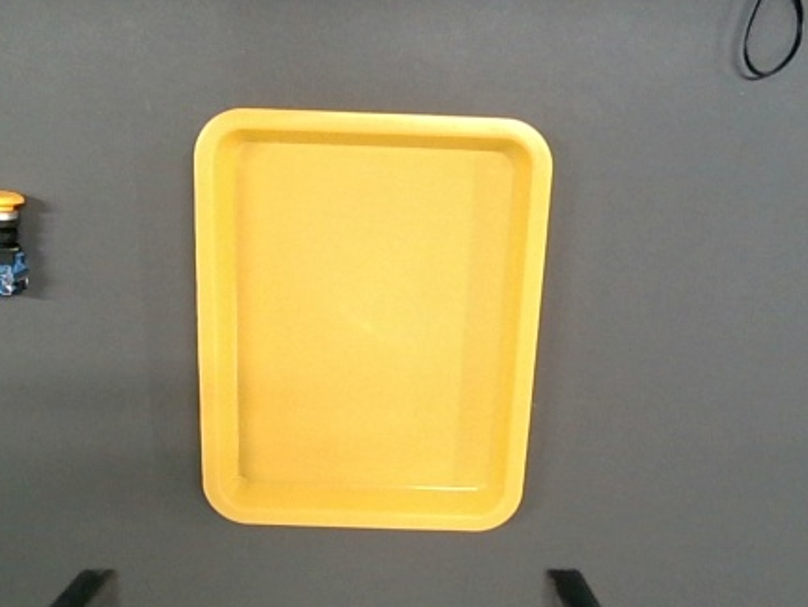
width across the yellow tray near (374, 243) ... 264 millimetres.
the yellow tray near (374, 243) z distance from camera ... 576 millimetres.
